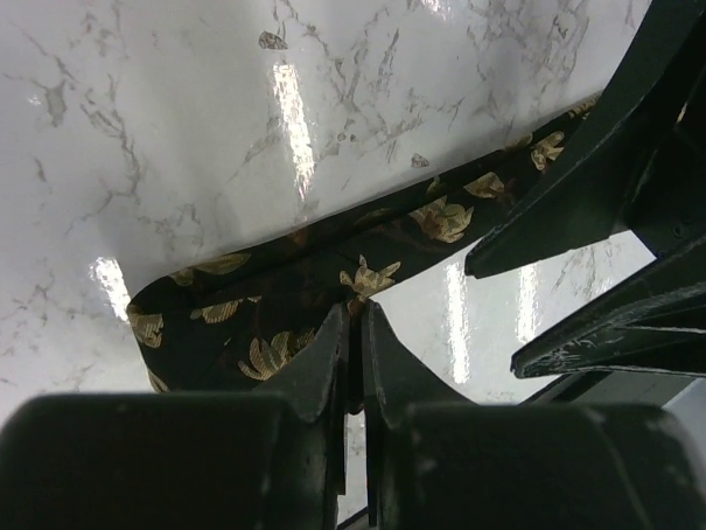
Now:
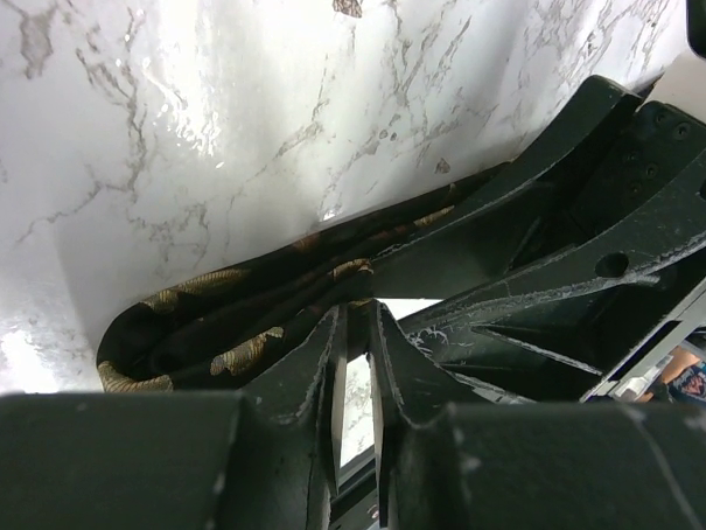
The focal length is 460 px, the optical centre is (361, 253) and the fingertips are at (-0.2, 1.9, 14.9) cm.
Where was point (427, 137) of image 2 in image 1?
[390, 135]
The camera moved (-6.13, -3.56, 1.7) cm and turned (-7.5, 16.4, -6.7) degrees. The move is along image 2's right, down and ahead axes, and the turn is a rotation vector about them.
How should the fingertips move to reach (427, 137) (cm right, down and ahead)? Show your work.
Match in image 1: (390, 135)
Lens distortion: small
Corrected for the turn = (390, 135) rotated by (7.5, -16.4, 6.7) degrees = (273, 61)
Shift in x = 273 - 427 = -154 px
Pixels from centre = 273 - 361 = -88 px
Depth = (focal length * move right - pixels from centre * move ahead) / shift = (460 * (-6.13) - (-88) * 1.7) / (-154) = (-2819.8 - (-149.6)) / (-154) = -2670.2 / (-154) = 17.3 cm
Right of the camera = (x - centre x) * depth / focal length = (427 - 361) * 17.3 / 460 = 2.5 cm
Down from the camera = (y - centre y) * depth / focal length = (137 - 253) * 17.3 / 460 = -4.4 cm
Offset = (right, down, depth) - fingertips = (2.5, -4.4, 17.3) - (-0.2, 1.9, 14.9) = (2.7, -6.3, 2.4) cm
Is that point where the fingertips would close? no
